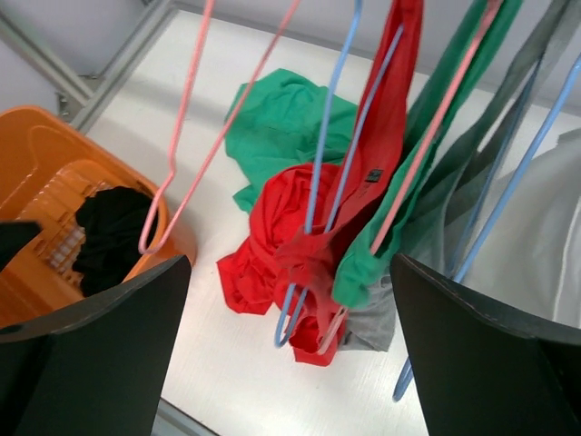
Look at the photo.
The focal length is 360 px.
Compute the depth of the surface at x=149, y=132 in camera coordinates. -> 71.3 centimeters
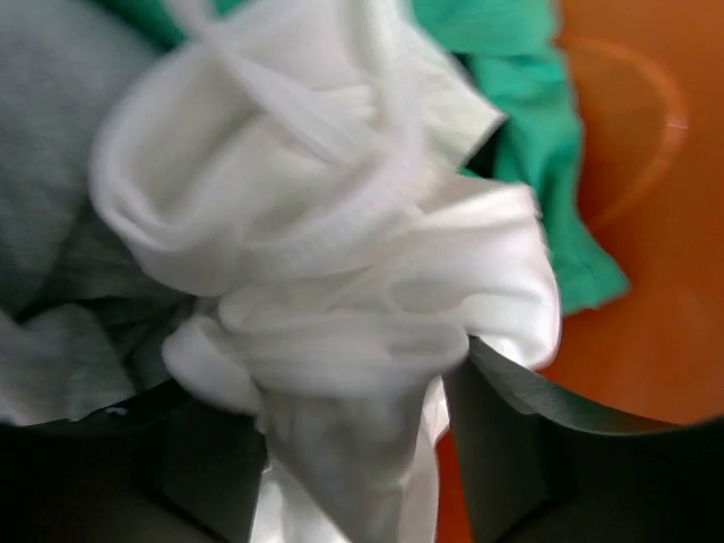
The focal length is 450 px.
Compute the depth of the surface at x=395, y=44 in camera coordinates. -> 11.1 centimeters
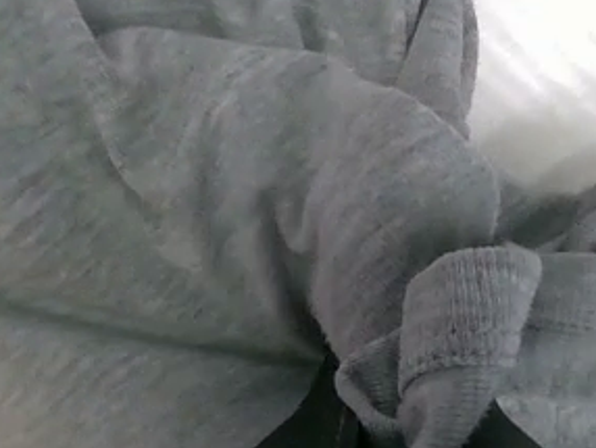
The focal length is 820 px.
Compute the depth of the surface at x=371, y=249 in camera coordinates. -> 11.8 centimeters
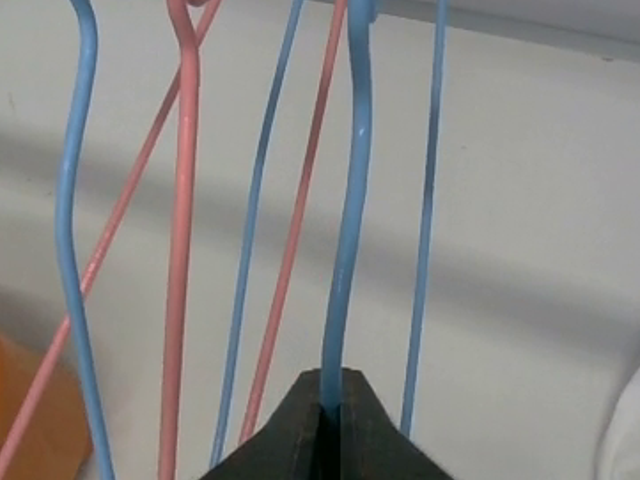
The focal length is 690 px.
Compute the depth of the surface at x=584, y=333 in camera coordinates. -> 50.9 centimeters
